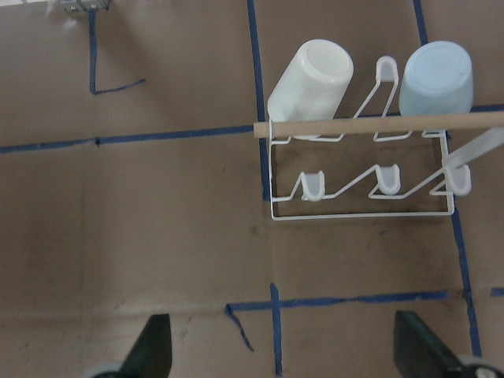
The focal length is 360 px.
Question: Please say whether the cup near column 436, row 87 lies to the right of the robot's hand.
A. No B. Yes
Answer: B. Yes

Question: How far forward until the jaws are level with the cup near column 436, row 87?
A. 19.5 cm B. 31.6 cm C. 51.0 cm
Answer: A. 19.5 cm

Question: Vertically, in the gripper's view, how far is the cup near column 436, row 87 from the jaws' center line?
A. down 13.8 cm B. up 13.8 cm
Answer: B. up 13.8 cm

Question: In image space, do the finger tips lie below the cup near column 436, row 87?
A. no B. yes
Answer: B. yes

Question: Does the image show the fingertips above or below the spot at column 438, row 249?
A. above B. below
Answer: B. below

